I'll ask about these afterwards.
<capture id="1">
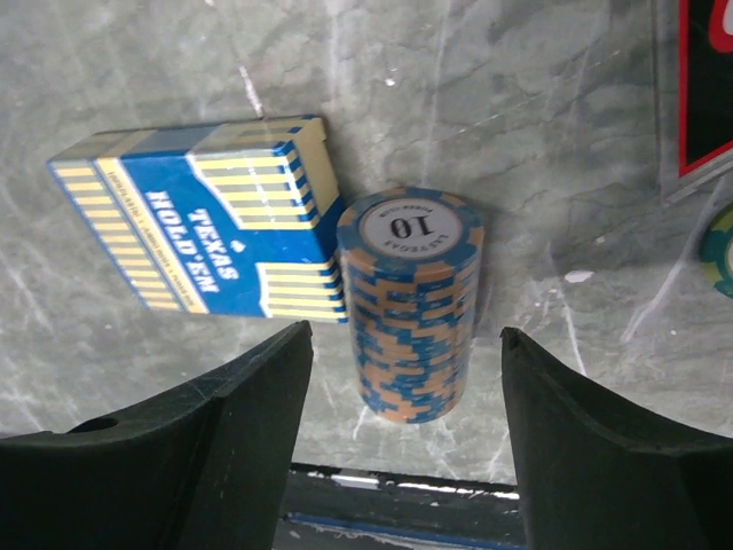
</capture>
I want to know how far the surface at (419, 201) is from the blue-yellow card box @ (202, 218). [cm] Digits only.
6.9
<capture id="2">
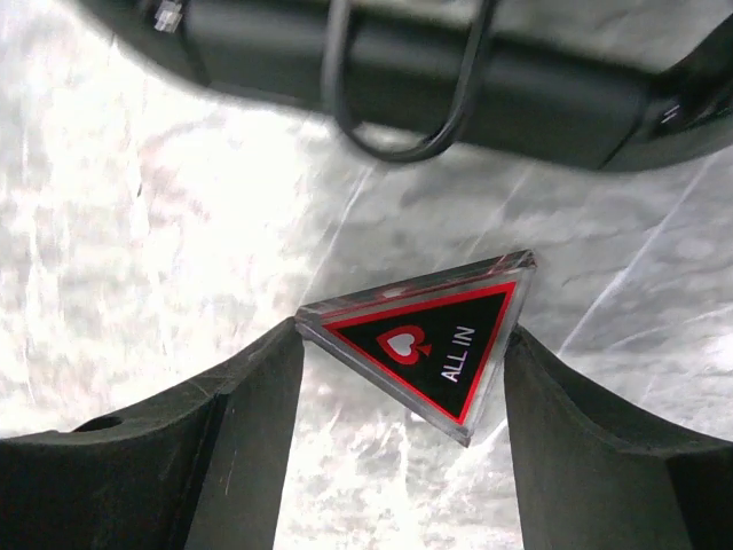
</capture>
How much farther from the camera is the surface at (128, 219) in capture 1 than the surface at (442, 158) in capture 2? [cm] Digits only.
4.9
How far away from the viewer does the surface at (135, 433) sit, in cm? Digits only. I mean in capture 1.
7.0
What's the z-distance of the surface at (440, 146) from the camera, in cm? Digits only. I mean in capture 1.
14.0
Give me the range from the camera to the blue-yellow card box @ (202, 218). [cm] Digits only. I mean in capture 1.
16.1
